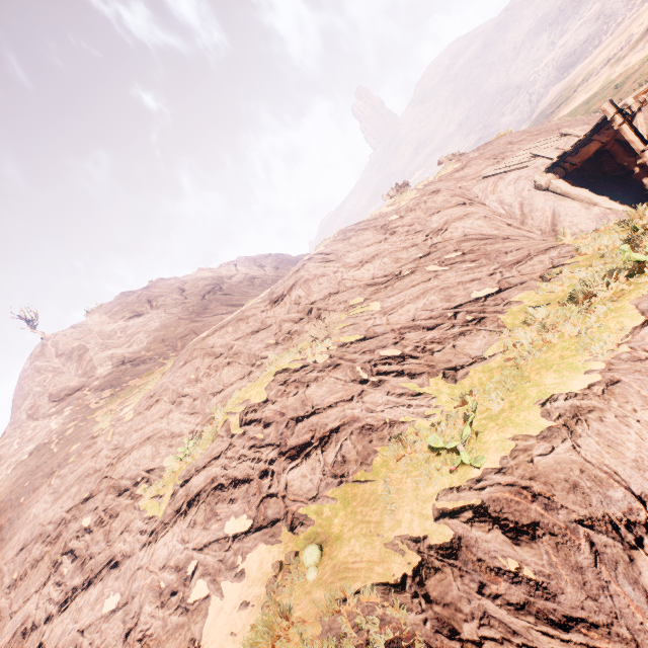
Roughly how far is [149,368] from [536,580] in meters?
21.7

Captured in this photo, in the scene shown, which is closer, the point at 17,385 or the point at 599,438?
the point at 599,438

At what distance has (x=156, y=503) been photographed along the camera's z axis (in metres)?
7.12

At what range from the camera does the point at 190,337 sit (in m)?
23.2

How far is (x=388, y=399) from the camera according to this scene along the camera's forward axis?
19.5 ft

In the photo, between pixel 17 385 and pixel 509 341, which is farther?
pixel 17 385

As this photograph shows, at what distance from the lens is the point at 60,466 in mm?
12508

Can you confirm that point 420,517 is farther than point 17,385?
No

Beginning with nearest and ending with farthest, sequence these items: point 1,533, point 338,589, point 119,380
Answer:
point 338,589 → point 1,533 → point 119,380

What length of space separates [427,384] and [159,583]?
5.64 metres

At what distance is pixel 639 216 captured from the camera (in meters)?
6.21

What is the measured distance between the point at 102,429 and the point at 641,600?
1490 cm

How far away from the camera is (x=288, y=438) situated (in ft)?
20.2

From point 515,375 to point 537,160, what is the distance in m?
10.5

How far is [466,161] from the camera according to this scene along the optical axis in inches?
598

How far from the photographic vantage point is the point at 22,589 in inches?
329

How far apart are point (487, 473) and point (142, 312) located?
32.9 metres

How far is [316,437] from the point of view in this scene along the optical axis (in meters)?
5.89

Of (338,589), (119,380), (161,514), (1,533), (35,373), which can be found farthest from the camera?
(35,373)

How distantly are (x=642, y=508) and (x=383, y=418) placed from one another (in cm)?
329

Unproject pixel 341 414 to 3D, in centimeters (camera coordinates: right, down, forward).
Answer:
(33, 170, 607)

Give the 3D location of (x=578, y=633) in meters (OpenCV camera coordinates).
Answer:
(2.06, 2.51, 2.63)

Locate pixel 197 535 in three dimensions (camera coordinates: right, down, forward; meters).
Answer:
(-2.18, 3.66, 5.61)
